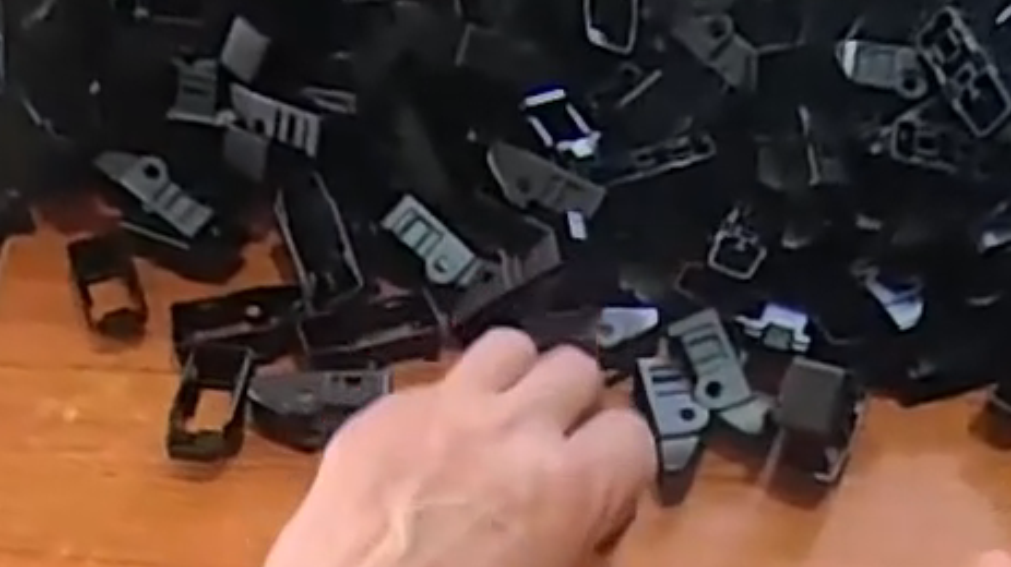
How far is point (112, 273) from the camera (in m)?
0.507
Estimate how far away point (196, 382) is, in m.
0.465
